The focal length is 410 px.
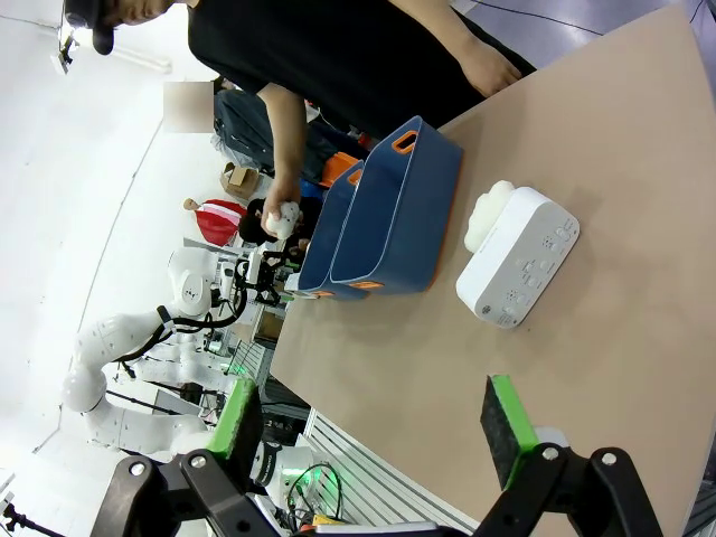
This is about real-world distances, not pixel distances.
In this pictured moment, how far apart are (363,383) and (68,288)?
4.561 meters

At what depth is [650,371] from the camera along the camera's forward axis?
253 mm

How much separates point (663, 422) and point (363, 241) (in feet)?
1.961

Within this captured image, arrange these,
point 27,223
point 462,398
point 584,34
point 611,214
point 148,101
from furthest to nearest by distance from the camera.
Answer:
point 148,101
point 27,223
point 584,34
point 462,398
point 611,214

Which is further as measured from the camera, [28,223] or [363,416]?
[28,223]

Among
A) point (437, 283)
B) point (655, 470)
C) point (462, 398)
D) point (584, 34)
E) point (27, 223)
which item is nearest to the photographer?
point (655, 470)

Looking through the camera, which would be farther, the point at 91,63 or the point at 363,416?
the point at 91,63

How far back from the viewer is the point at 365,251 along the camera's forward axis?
0.754 meters

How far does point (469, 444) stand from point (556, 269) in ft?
0.687

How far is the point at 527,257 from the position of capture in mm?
365

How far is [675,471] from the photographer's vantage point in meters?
0.201

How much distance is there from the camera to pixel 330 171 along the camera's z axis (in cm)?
234.3

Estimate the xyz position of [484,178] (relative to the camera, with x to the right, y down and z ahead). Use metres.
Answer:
(0.184, -0.143, 0.560)

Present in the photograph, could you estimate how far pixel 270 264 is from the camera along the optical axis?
1048mm

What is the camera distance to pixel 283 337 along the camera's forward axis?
4.121ft

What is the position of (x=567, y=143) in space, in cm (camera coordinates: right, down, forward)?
(24.8, -15.8, 42.0)

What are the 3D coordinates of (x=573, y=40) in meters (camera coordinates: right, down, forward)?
(1.142, -1.256, 1.686)

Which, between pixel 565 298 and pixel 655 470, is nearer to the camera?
pixel 655 470

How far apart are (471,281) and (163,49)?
16.921 feet

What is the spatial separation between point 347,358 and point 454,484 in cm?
39.5

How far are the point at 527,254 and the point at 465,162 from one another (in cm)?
30.3

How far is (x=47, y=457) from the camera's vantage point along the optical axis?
3.143 metres

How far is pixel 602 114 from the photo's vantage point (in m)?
0.376
